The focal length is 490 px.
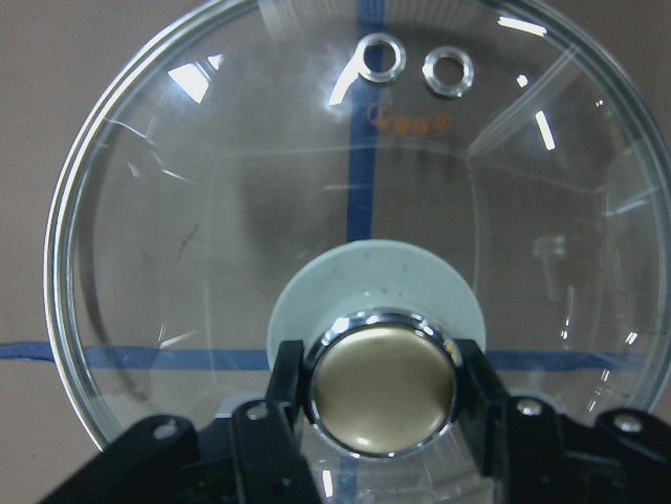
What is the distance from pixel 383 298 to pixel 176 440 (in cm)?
7.1

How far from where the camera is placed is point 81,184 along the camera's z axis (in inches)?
7.35

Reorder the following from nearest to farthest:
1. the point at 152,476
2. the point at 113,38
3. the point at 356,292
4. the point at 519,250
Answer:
the point at 152,476
the point at 356,292
the point at 113,38
the point at 519,250

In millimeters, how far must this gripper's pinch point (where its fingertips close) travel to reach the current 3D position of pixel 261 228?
75

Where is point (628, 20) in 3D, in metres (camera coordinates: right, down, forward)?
(0.104, -0.084, 0.179)

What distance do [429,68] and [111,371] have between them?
181 mm

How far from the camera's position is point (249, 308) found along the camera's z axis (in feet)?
0.68

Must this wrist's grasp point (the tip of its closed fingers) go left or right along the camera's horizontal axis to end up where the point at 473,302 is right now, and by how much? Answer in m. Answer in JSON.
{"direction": "right", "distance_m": 0.029}

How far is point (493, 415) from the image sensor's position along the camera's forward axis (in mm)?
114

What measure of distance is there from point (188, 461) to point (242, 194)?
0.11 m

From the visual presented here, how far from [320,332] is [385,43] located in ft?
0.35

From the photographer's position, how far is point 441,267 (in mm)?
153

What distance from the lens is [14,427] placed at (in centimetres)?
21.9

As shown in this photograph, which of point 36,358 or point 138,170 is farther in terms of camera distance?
point 36,358

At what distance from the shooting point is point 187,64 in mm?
176

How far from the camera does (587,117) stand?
0.607 feet

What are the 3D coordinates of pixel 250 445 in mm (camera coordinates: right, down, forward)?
(-18, 38, 96)

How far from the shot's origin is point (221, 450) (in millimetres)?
103

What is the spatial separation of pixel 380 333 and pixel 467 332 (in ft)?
0.12

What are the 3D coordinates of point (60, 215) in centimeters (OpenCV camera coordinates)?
(-10.9, -1.3, 18.8)

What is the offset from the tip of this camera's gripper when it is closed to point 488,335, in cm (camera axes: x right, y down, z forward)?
(5.1, -0.2, 5.4)

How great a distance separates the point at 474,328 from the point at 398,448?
1.74 inches

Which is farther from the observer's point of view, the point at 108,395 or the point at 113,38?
the point at 108,395

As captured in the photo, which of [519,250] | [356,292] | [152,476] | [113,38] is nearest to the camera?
[152,476]

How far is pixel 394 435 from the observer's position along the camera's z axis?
0.446 feet

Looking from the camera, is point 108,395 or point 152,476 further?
point 108,395

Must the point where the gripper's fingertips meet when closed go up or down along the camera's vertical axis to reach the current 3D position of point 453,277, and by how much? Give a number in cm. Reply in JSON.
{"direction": "up", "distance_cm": 3.0}
